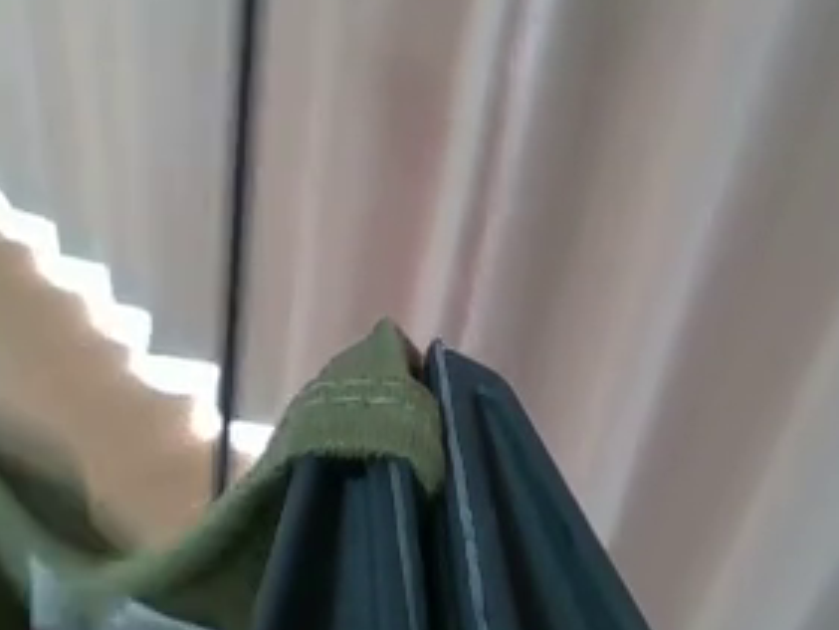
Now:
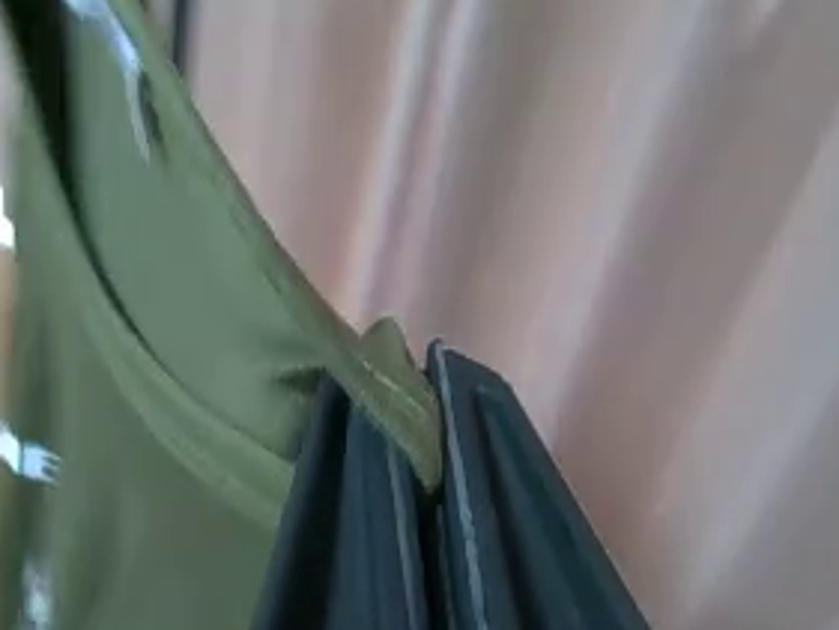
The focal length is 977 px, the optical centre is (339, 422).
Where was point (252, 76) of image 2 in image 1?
[316, 105]
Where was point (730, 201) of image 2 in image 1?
[823, 207]
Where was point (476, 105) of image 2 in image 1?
[551, 124]
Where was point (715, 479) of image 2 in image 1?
[813, 490]
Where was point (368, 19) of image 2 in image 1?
[436, 43]
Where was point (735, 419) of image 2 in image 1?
[834, 428]
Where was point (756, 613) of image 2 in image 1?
out of view
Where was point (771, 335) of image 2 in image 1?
out of view
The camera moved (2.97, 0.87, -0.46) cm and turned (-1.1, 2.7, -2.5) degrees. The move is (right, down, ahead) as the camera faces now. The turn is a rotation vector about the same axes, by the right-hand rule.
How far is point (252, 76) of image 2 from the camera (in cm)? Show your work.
Same point in image 1: (316, 105)
Lens distortion: small
With the camera's turn undone = (316, 105) rotated by (1.1, -2.7, 2.5) degrees = (284, 82)
Disparity in x = 284 − 252 = 32 px
Pixels from centre = 284 − 339 = -55 px
Depth = (focal length × move right − pixels from centre × move ahead) ÷ disparity = (977 × 2.97 − (-55) × (-0.46)) ÷ 32 = (2901.69 − 25.3) ÷ 32 = 2876.39 ÷ 32 = 89.9 cm
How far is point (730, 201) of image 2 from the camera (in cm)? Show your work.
Same point in image 1: (823, 207)
Lens distortion: small
With the camera's turn undone = (823, 207) rotated by (1.1, -2.7, 2.5) degrees = (778, 212)
Disparity in x = 778 − 730 = 48 px
Pixels from centre = 778 − 339 = 439 px
Depth = (focal length × move right − pixels from centre × move ahead) ÷ disparity = (977 × 2.97 − 439 × (-0.46)) ÷ 48 = (2901.69 − (-201.94)) ÷ 48 = 3103.63 ÷ 48 = 64.7 cm
